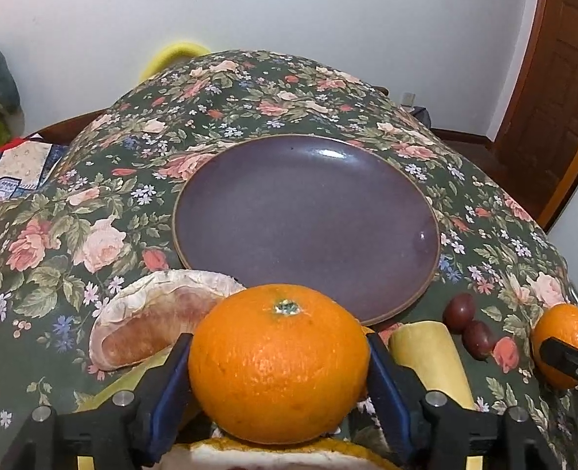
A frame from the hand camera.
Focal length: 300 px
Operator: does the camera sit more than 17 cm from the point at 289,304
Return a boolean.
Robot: false
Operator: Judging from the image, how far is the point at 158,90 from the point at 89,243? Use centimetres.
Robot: approx. 43 cm
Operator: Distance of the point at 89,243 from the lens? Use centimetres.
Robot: approx. 19 cm
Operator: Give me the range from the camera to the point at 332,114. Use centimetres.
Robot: approx. 43 cm
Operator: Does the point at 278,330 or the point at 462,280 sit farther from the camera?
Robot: the point at 462,280
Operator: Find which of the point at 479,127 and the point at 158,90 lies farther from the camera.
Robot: the point at 479,127
